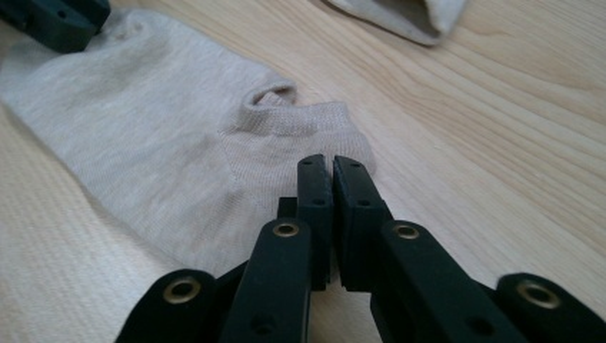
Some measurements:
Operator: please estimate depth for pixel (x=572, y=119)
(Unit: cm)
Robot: approx. 13.7 centimetres
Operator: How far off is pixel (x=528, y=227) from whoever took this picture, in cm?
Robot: approx. 11.1 centimetres
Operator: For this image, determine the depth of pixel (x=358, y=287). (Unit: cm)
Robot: approx. 7.6 centimetres
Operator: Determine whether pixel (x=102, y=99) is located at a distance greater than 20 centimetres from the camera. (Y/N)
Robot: N
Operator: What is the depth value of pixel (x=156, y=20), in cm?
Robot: approx. 15.0 centimetres
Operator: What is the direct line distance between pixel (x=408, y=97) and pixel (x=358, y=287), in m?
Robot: approx. 0.094 metres
